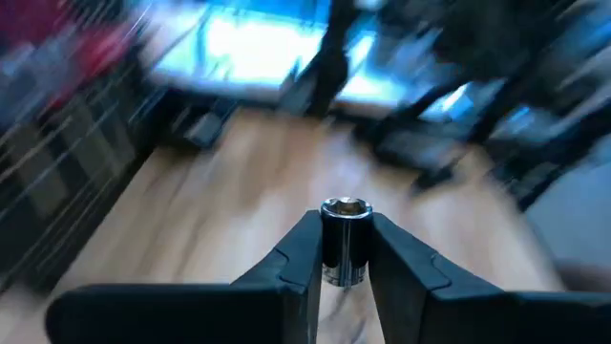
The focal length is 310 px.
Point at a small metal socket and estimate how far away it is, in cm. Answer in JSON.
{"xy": [345, 239], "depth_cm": 9.6}
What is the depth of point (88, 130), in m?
0.340
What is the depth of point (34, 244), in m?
0.293
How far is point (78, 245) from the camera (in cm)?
35.9
